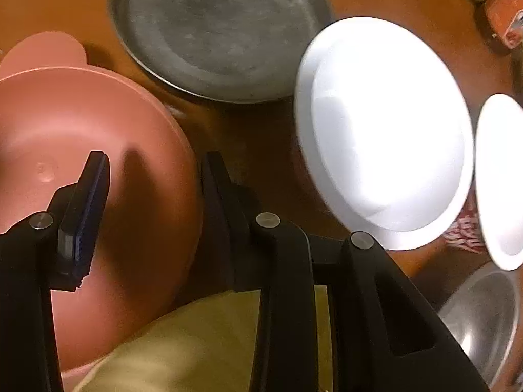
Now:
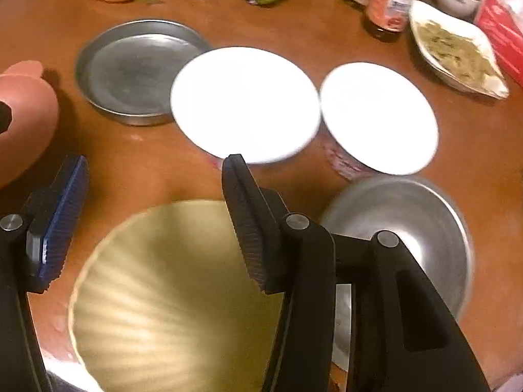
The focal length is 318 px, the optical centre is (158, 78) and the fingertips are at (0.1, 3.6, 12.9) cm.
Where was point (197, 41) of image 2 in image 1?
out of view
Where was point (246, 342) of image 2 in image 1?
out of view
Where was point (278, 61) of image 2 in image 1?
[434, 65]
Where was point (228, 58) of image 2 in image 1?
[374, 38]
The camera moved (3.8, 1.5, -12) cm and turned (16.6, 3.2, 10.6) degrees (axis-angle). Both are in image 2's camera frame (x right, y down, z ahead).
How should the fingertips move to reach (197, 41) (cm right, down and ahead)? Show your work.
In image 1: out of view, so can't triangulate
Depth by eye ≈ 33.2 cm
Right of the camera = (x - centre x) × depth / focal length = (197 - 158) × 33.2 / 318 = 4.1 cm
Down from the camera = (y - centre y) × depth / focal length = (41 - 78) × 33.2 / 318 = -3.9 cm
From the fingertips = (right, down, depth) - fingertips = (4.1, -3.9, 33.2) - (0.1, 3.6, 12.9) = (4.0, -7.5, 20.3) cm
Would the fingertips close on that exact spot? no
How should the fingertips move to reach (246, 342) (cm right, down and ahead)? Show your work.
In image 1: out of view, so can't triangulate
Depth by eye ≈ 13.9 cm
Right of the camera ≈ 5.5 cm
Down from the camera ≈ 16.3 cm
From the fingertips = (right, down, depth) - fingertips = (5.5, 16.3, 13.9) - (0.1, 3.6, 12.9) = (5.4, 12.7, 1.0) cm
Would the fingertips close on that exact spot? no
